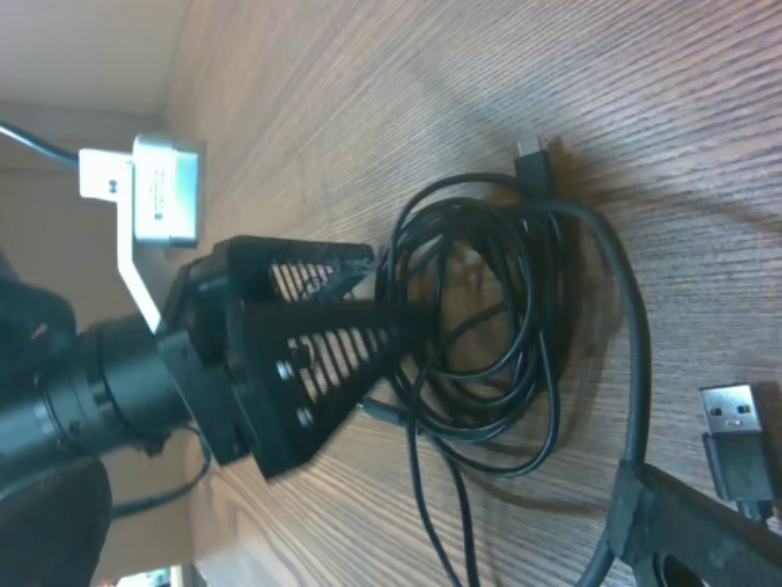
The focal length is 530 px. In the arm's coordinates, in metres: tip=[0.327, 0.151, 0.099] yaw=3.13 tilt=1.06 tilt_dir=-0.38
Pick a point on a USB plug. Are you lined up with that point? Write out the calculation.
USB plug: pixel (740, 444)
Where the gripper would land if lowered vertically: (695, 393)
Gap right in the image ≈ 0.014 m
Gap up in the image ≈ -0.010 m
Image right, in the arm's axes = (cos(yaw), sin(yaw)) = (cos(3.13), sin(3.13)) = (-1.000, 0.012)
Image up, in the arm's axes = (-sin(yaw), cos(yaw)) = (-0.012, -1.000)
Move = gap right · image right + gap up · image up = 0.014 · (-1.000, 0.012) + (-0.010) · (-0.012, -1.000) = (-0.014, 0.010) m
Goal = tip + move = (0.327, 0.151) + (-0.014, 0.010) = (0.313, 0.161) m
Length of the move = √((-0.014)² + 0.010²) = 0.017 m
Lined up (within 0.02 m)? 0.017 < 0.02, so yes
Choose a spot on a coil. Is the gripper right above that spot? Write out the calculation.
Coil: pixel (492, 326)
Where the gripper would land if lowered vertically: (695, 393)
Gap right in the image ≈ -0.084 m
Gap up in the image ≈ 0.006 m
Image right, in the arm's axes = (cos(yaw), sin(yaw)) = (cos(3.13), sin(3.13)) = (-1.000, 0.012)
Image up, in the arm's axes = (-sin(yaw), cos(yaw)) = (-0.012, -1.000)
Move = gap right · image right + gap up · image up = -0.084 · (-1.000, 0.012) + 0.006 · (-0.012, -1.000) = (0.084, -0.007) m
Goal = tip + move = (0.327, 0.151) + (0.084, -0.007) = (0.411, 0.144) m
Length of the move = √(0.084² + (-0.007)²) = 0.084 m
Lined up (within 0.02 m)? 0.084 ≥ 0.02, so no
